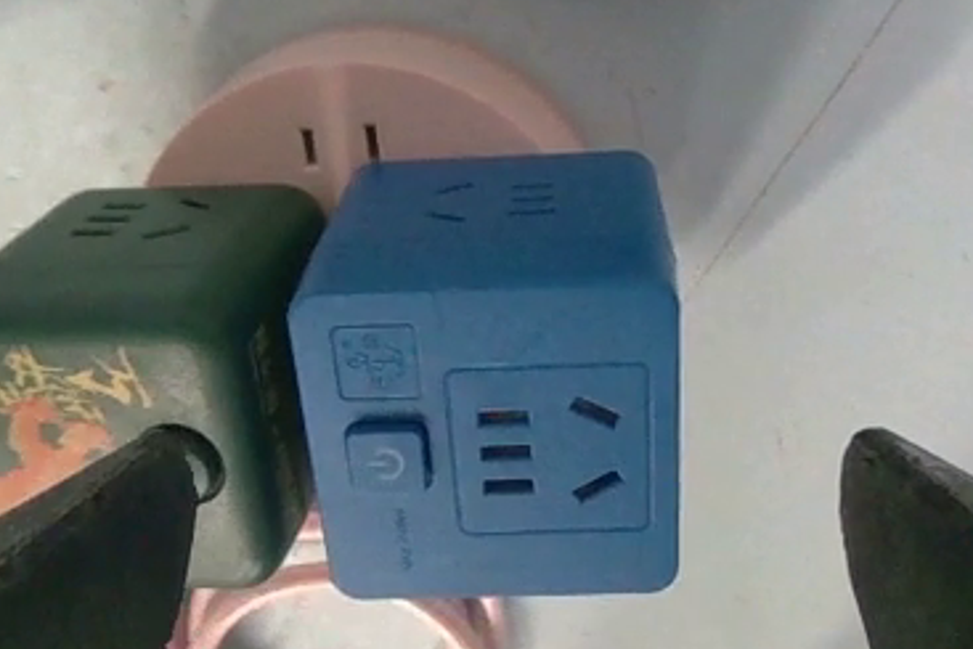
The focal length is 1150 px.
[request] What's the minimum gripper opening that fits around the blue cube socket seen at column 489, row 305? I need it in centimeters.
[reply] 5.8 centimeters.
